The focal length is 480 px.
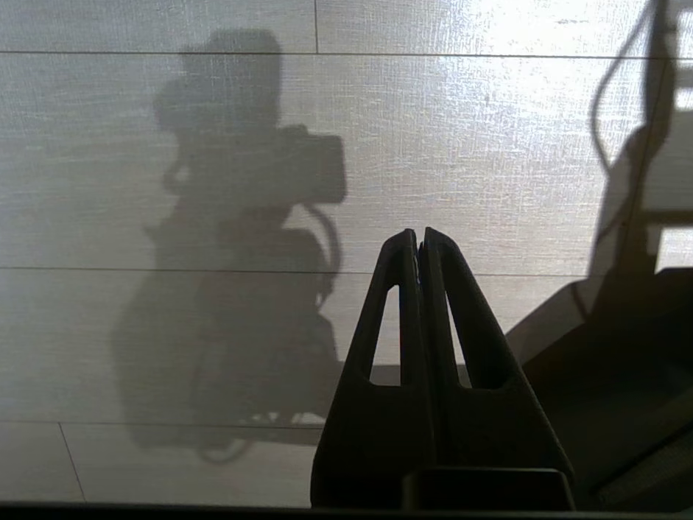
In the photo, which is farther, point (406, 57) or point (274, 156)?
point (274, 156)

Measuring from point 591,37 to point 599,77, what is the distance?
32 mm

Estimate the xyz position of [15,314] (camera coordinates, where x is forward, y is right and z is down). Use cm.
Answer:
(51.3, -34.1, 5.7)

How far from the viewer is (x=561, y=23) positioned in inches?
14.25

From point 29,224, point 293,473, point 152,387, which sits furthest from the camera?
point 293,473

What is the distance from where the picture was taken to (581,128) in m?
0.392

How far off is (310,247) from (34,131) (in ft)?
0.847

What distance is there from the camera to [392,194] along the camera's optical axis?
427 mm

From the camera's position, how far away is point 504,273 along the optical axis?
449 mm

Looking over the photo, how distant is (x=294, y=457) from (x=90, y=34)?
467 mm

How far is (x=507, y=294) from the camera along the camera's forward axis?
1.501 ft

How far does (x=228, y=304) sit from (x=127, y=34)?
0.249 metres

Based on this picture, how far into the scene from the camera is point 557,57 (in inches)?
14.64

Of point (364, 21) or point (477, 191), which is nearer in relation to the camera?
point (364, 21)

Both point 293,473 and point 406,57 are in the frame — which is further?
point 293,473

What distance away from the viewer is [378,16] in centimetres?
37.2

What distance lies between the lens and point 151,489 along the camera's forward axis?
60.8 centimetres

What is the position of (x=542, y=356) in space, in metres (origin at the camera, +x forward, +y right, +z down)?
(0.480, 0.203, 0.099)

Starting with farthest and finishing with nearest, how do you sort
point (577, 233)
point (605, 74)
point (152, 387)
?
point (152, 387) > point (577, 233) > point (605, 74)

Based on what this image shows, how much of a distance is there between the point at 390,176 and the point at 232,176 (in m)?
0.140

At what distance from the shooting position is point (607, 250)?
0.432 metres

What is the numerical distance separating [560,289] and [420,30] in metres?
0.269

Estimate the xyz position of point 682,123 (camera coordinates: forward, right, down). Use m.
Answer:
(0.383, 0.283, -0.115)
